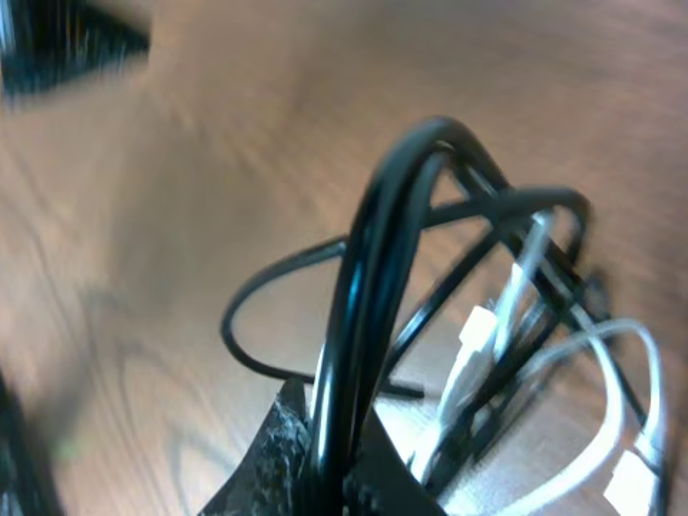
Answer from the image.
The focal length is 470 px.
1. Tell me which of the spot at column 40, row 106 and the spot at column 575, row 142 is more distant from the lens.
the spot at column 40, row 106
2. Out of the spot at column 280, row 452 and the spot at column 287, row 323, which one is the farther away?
The spot at column 287, row 323 lies farther out.
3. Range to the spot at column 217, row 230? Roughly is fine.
417 mm from the camera.
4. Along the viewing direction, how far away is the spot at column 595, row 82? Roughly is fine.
It's 289 mm away.
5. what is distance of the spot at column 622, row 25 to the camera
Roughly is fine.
The camera is 290 mm from the spot at column 622, row 25.
